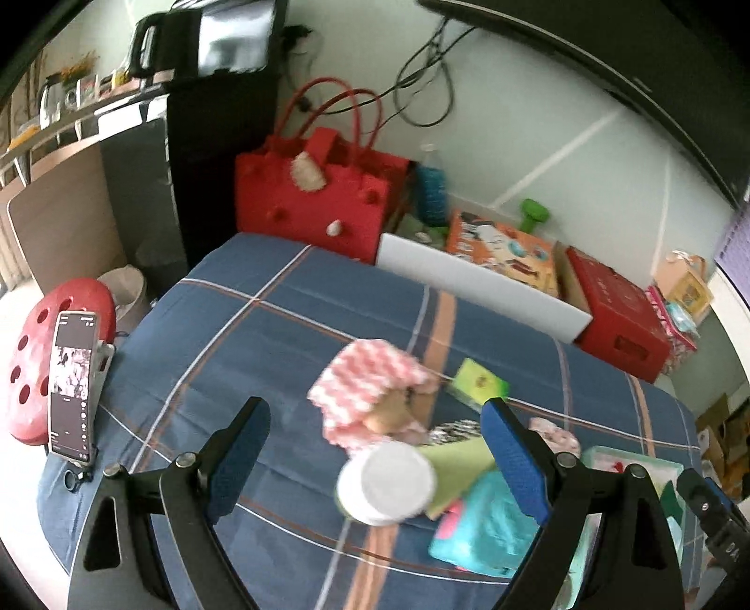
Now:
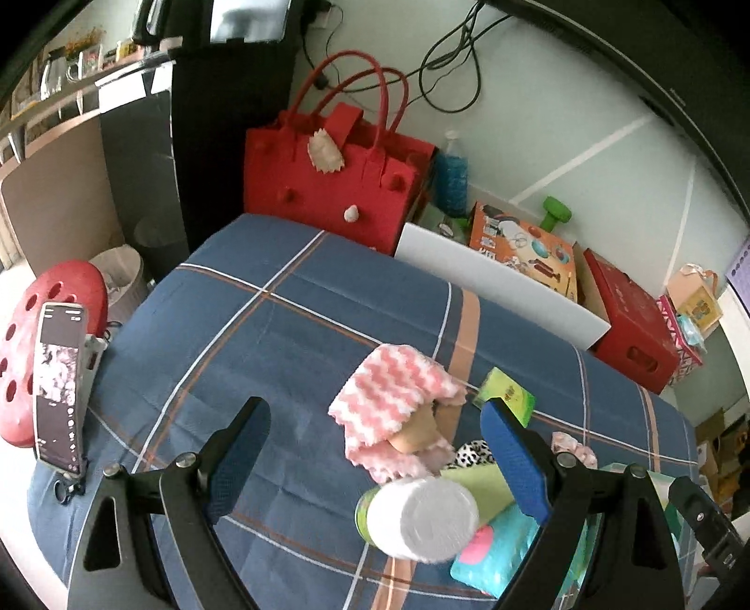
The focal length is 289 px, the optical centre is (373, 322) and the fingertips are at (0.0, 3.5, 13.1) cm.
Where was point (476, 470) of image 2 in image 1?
[445, 448]
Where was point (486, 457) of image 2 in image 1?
[457, 438]
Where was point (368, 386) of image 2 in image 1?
[343, 374]
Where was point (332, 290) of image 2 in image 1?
[316, 297]
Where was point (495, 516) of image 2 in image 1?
[465, 493]
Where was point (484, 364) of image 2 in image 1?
[459, 356]
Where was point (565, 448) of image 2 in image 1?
[544, 433]
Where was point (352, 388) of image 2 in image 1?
[328, 375]
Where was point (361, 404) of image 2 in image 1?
[336, 389]
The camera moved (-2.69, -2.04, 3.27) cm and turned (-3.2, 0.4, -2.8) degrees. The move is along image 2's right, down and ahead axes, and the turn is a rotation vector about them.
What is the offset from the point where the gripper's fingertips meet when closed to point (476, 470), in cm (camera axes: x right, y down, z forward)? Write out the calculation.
In image 1: (445, 448)
Lens distortion: too large to triangulate
Depth ≈ 19.2 cm
Right of the camera ≈ 7.9 cm
Down from the camera ≈ 11.4 cm
Offset = (right, down, depth) - fingertips = (7.9, 11.4, 19.2) - (0.0, 3.5, 13.1) = (7.9, 7.9, 6.1) cm
Would the fingertips close on that exact spot? no
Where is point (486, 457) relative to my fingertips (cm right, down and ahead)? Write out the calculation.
In image 1: (457, 438)
Lens distortion: too large to triangulate
Depth ≈ 21.0 cm
Right of the camera ≈ 9.5 cm
Down from the camera ≈ 11.3 cm
Offset = (right, down, depth) - fingertips = (9.5, 11.3, 21.0) - (0.0, 3.5, 13.1) = (9.5, 7.8, 7.9) cm
Would the fingertips close on that exact spot? no
